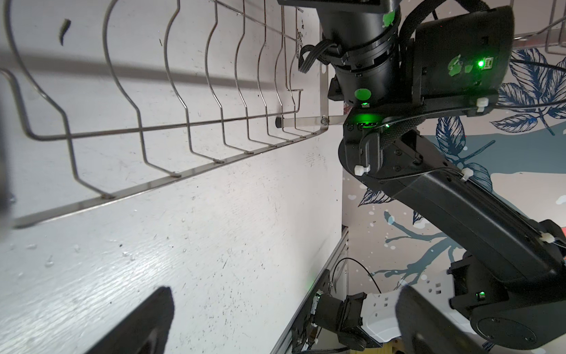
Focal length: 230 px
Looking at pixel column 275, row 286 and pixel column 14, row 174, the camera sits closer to pixel column 14, row 174.
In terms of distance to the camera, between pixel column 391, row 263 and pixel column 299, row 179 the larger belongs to pixel column 391, row 263.
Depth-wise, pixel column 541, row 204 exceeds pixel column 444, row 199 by 31 cm.
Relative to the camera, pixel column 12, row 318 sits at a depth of 14 cm.
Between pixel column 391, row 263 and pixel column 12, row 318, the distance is 84 cm.
